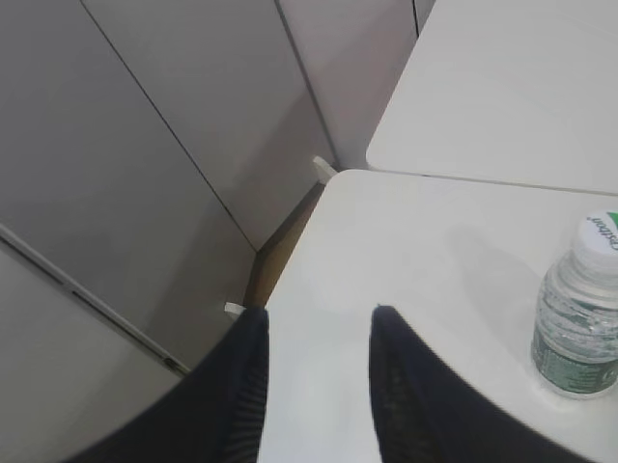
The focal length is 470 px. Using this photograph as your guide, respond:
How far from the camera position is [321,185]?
1532 mm

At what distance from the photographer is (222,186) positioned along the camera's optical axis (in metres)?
1.21

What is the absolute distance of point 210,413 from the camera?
0.240 feet

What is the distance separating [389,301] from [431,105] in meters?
0.28

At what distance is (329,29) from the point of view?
1.18 meters

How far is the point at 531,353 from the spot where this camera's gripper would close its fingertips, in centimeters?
30.4

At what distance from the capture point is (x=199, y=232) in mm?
1137

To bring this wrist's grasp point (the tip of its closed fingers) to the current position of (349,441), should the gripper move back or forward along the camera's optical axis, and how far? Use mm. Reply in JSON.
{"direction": "forward", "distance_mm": 264}

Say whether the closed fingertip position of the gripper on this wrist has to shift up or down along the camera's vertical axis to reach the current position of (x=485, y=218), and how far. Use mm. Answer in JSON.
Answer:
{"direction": "up", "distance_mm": 29}

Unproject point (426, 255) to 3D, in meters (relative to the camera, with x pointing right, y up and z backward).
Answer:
(0.116, -0.040, -0.474)

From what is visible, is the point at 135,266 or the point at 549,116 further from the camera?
the point at 135,266

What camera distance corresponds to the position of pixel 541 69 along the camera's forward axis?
1.946 ft

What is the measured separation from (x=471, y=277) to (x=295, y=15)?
0.95 meters

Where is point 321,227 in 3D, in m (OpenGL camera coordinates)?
(0.013, -0.013, -0.538)

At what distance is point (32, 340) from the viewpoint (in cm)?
75.0

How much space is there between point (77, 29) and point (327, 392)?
75.0 cm

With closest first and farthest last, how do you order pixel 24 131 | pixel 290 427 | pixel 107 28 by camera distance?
pixel 290 427, pixel 24 131, pixel 107 28

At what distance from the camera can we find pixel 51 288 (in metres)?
0.77

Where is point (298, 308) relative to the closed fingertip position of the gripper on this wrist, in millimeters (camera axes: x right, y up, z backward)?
(-13, -62, -358)

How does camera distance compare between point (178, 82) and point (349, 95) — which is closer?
point (178, 82)

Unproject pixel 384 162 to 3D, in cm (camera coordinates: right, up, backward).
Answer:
(9.0, 6.4, -57.2)

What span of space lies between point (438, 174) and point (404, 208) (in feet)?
0.20

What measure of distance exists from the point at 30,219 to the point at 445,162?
0.62 m

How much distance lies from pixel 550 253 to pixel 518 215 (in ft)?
0.17

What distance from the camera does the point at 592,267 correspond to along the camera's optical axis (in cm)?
24.9

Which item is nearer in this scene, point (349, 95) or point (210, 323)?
point (210, 323)

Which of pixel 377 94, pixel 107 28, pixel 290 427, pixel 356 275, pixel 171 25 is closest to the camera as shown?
pixel 290 427
